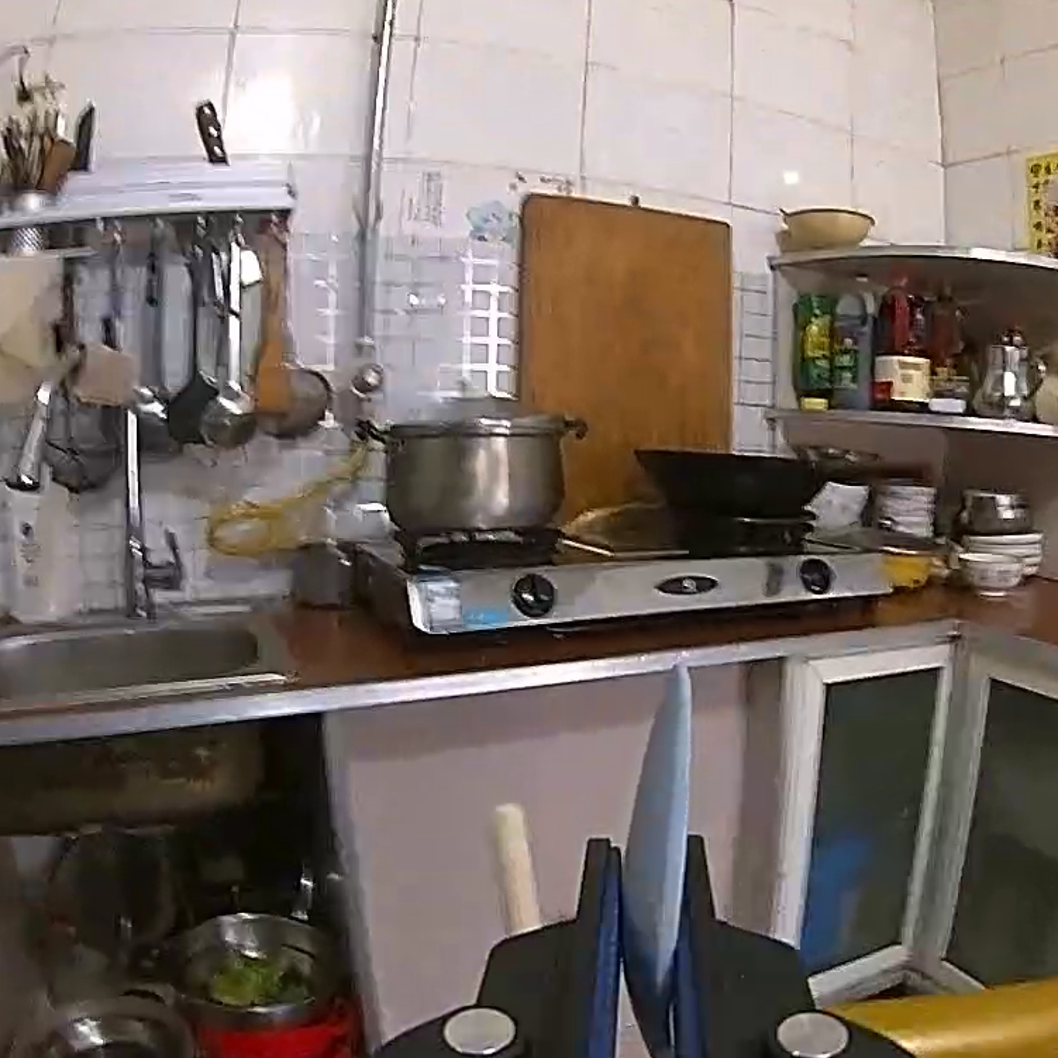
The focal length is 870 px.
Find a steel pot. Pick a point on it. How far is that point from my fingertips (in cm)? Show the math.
Where the fingertips would meet: pixel (639, 881), depth ~ 13.1 cm
Steel pot: pixel (478, 475), depth ~ 107.2 cm
Ahead = object depth - fingertip depth = 107.2 - 13.1 = 94.1 cm
Right of the fingertips ~ -20.6 cm
Down from the fingertips ~ -26.0 cm
Total distance = sqrt(ahead**2 + right**2 + down**2) = sqrt(94.1**2 + (-20.6)**2 + (-26.0)**2) = 99.8 cm
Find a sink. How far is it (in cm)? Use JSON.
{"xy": [79, 665], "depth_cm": 91.9}
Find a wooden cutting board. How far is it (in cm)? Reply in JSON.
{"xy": [626, 320], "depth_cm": 151.3}
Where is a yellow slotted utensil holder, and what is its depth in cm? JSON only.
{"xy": [1023, 1017], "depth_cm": 13.7}
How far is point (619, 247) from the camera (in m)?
1.477
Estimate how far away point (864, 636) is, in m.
1.183
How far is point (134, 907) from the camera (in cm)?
108.8
